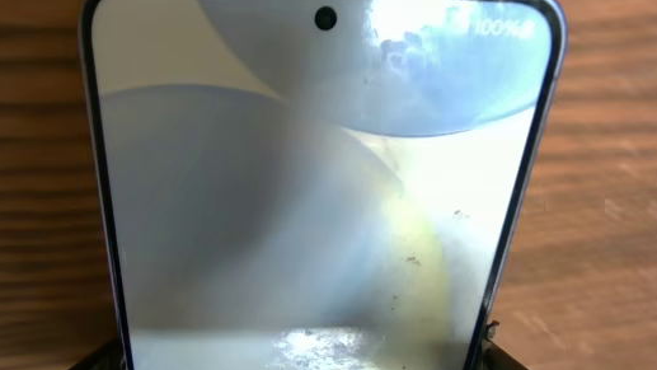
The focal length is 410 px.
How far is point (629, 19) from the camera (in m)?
0.081
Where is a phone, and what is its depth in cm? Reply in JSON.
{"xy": [318, 116], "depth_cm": 7.0}
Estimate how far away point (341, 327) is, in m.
0.087
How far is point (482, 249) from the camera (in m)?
0.079
